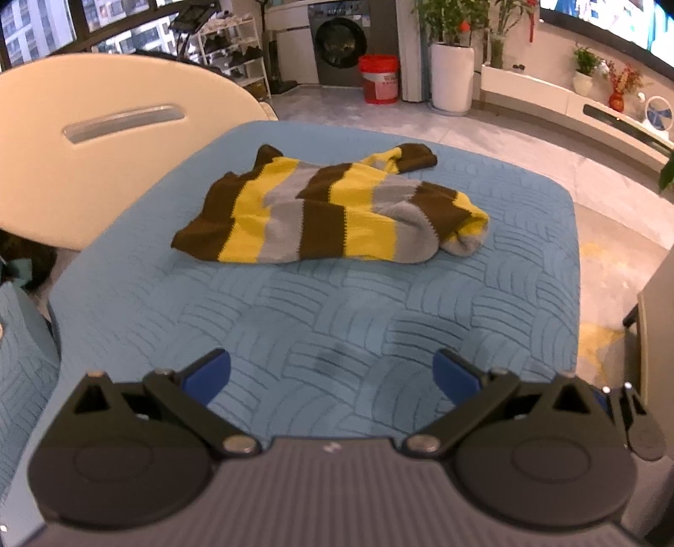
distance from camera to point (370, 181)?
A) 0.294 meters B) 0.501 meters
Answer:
B)
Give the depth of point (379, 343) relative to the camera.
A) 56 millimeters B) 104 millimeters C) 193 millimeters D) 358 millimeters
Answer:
D)
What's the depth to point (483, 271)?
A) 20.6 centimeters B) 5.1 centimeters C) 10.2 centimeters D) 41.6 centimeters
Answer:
D)
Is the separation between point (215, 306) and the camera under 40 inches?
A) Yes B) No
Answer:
A)
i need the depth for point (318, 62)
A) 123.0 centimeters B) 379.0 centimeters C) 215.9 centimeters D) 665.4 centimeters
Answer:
C)
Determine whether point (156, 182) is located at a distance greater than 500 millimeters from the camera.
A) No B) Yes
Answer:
B)
